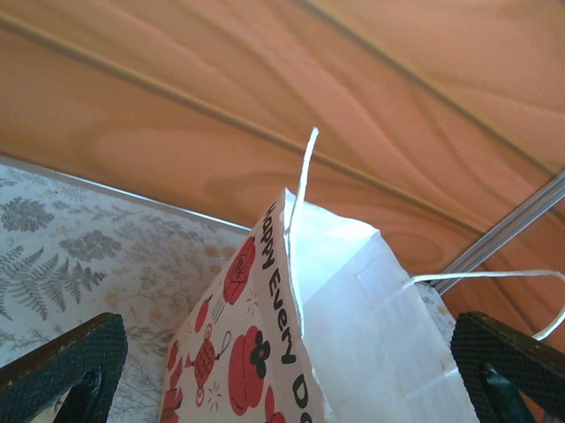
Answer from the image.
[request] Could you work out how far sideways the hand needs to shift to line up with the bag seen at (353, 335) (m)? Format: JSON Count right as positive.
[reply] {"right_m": 0.063}
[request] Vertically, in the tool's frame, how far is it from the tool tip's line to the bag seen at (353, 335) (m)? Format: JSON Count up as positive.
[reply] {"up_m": -0.176}
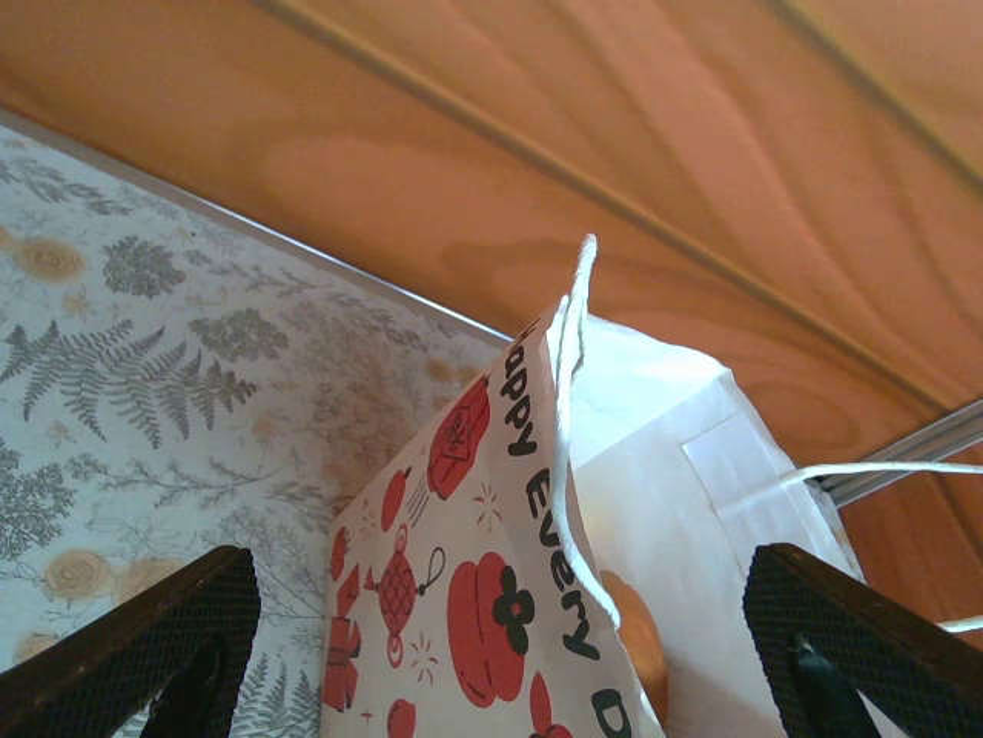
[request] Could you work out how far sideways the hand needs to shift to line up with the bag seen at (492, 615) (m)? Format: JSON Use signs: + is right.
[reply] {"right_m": -0.003}
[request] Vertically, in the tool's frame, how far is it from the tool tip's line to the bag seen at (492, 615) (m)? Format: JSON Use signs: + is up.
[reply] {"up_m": -0.112}
